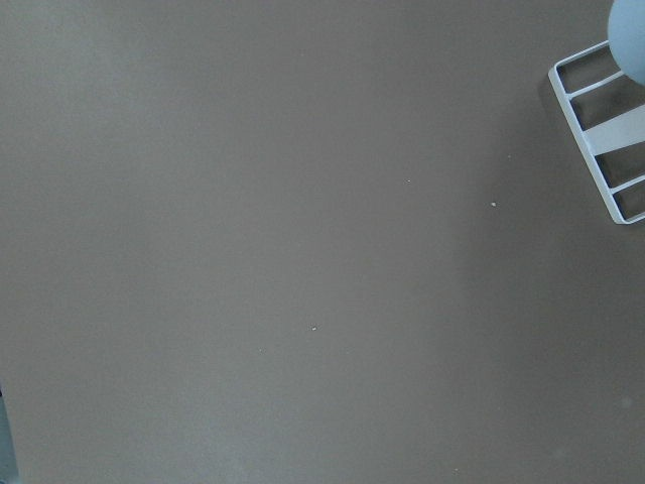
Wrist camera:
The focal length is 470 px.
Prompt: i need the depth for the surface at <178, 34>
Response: 15.9 inches.

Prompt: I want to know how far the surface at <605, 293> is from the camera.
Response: 14.3 inches.

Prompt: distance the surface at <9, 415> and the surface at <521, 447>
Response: 18.3 inches.

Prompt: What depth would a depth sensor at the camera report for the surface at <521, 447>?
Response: 14.9 inches.

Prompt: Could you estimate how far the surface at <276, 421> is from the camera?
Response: 16.1 inches.

